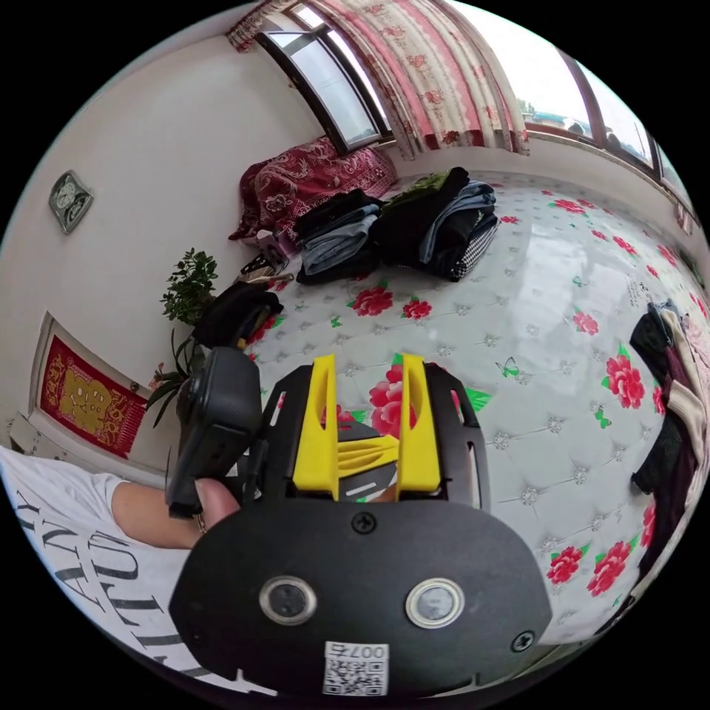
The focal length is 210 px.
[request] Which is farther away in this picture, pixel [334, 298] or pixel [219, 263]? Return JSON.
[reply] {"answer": "pixel [219, 263]"}
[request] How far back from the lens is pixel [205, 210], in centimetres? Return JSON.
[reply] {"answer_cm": 103.0}
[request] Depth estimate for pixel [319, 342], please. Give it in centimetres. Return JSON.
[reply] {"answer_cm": 69.2}
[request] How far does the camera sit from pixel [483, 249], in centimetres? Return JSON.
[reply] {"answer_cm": 57.0}
